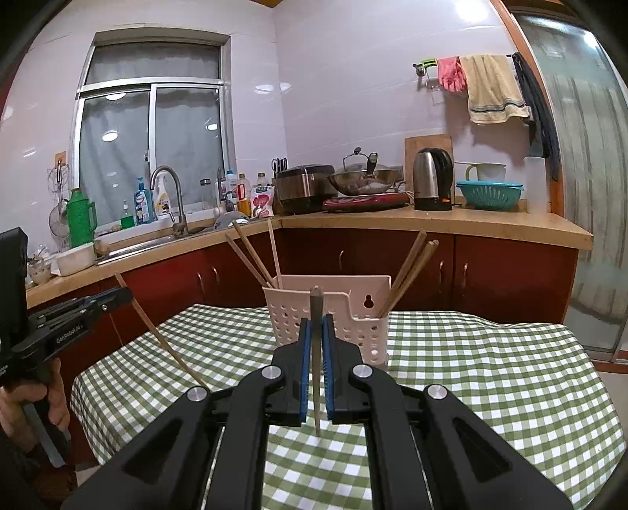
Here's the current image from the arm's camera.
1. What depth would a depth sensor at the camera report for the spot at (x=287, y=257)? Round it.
1.08 metres
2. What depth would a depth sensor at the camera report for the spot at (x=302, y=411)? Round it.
0.07 metres
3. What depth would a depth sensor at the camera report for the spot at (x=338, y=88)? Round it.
1.22 metres
